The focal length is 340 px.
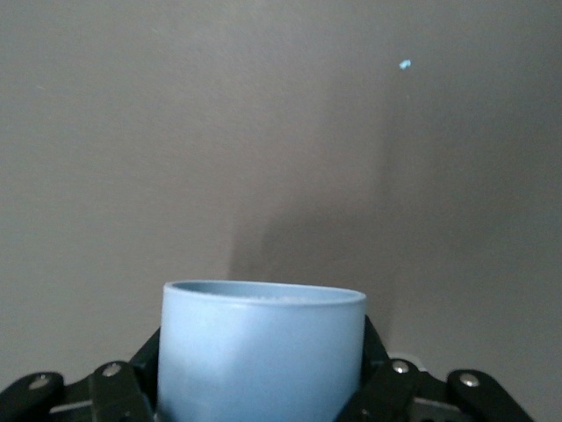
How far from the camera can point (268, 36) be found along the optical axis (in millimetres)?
221

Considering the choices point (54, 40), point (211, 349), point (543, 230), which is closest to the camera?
point (211, 349)

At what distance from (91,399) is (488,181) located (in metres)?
0.23

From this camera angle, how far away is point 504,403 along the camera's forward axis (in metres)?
0.09

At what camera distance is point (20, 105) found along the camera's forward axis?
226 mm

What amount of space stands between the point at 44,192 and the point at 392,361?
231mm

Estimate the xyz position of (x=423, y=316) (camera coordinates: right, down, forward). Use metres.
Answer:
(0.085, 0.063, 0.206)

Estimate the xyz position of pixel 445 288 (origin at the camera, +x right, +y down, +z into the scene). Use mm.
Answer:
(99, 47, 207)

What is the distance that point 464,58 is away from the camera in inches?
8.43

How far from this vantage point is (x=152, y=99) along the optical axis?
0.22 m

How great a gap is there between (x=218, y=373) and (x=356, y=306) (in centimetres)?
4.7

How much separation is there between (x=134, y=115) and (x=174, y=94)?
1.16 inches

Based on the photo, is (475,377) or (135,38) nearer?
(475,377)

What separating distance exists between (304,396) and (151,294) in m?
0.15

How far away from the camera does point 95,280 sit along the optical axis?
216 mm

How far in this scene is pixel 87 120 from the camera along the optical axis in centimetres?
22.3

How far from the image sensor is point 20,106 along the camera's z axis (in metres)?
0.23

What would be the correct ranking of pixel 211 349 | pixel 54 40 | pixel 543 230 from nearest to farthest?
pixel 211 349, pixel 543 230, pixel 54 40

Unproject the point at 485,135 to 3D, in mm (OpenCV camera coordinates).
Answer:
(126, -48, 211)

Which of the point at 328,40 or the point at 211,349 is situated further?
the point at 328,40

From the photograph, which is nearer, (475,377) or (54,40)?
(475,377)

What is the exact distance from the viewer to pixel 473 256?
0.21m

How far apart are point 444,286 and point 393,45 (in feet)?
0.51
